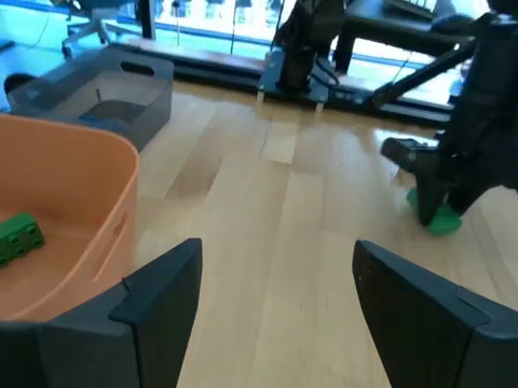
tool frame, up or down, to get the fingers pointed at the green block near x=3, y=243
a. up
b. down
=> b. down
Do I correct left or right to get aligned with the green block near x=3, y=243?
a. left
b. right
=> a. left
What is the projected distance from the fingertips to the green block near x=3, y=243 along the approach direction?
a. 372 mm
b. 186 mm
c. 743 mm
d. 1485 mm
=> b. 186 mm
